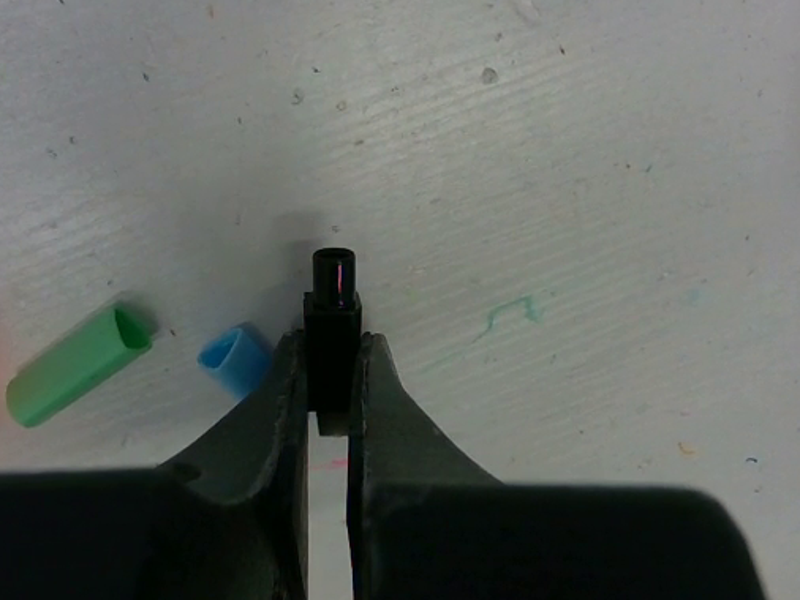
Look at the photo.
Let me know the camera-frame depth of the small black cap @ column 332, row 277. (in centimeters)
13cm from the camera.
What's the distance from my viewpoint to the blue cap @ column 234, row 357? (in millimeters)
141mm or so.
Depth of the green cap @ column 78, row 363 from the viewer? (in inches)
Somewhere near 5in.
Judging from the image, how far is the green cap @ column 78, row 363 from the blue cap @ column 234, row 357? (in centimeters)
It's about 3cm.
